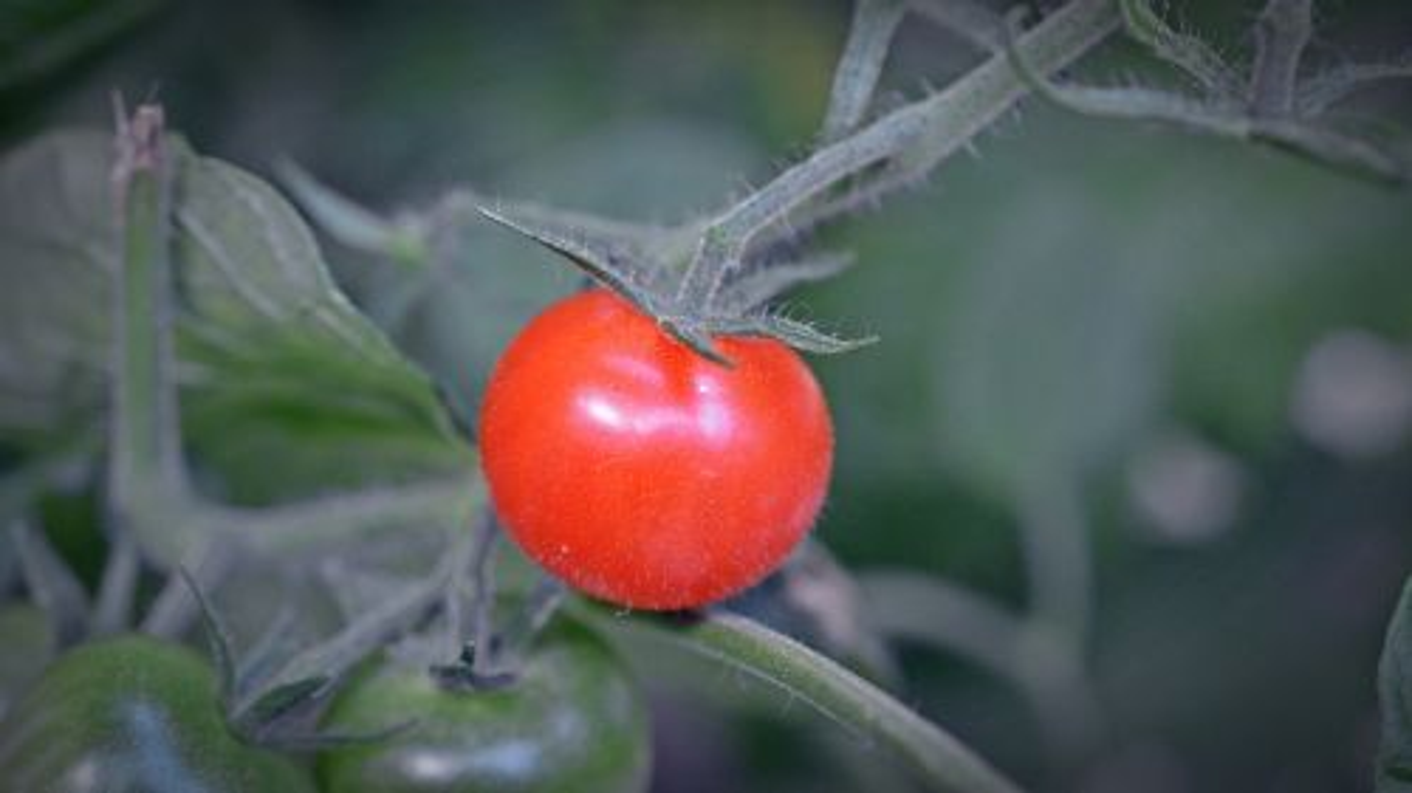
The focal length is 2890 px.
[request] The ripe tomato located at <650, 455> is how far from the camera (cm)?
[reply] approx. 20.5 cm
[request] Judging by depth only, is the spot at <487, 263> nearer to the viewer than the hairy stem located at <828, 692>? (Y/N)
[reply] N
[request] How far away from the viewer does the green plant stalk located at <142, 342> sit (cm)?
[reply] approx. 24.1 cm
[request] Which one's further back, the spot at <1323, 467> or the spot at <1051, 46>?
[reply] the spot at <1323, 467>
